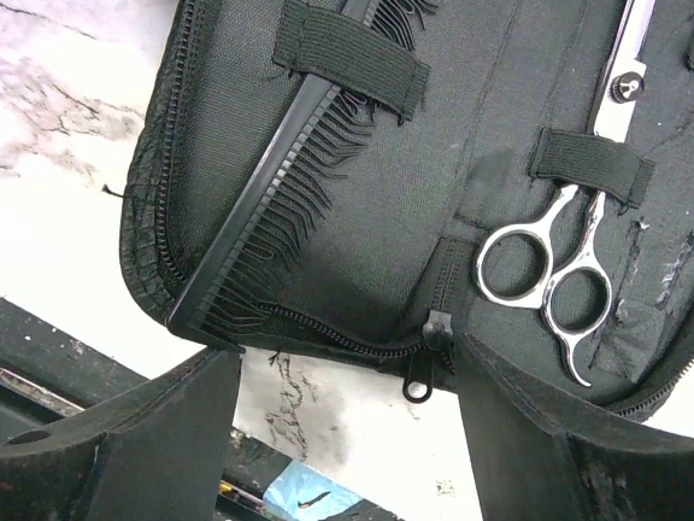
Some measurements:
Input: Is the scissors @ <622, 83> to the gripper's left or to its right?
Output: right
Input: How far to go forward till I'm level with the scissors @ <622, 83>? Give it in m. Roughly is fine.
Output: 0.06 m
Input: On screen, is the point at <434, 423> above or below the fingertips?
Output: below
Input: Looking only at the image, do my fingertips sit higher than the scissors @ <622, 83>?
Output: no
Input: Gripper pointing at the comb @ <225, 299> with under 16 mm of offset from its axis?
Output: no
